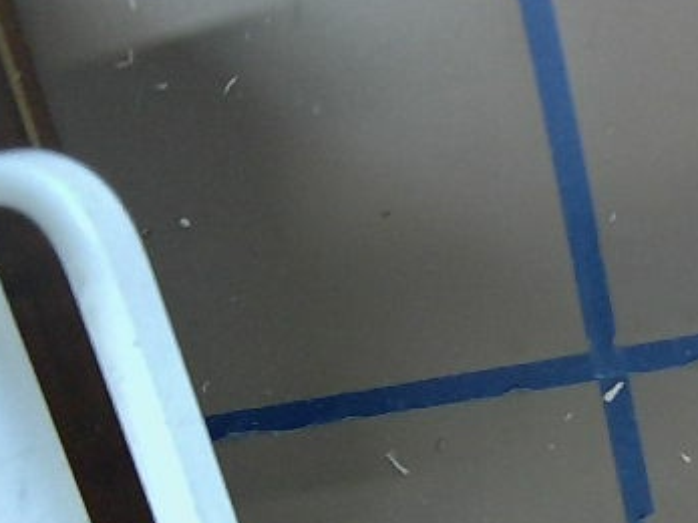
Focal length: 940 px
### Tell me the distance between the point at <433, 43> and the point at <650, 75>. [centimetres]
6.7 centimetres

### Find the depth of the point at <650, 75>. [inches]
11.1 inches

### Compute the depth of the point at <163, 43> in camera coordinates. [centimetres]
31.6 centimetres

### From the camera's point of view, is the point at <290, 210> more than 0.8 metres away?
no

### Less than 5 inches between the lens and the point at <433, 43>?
no

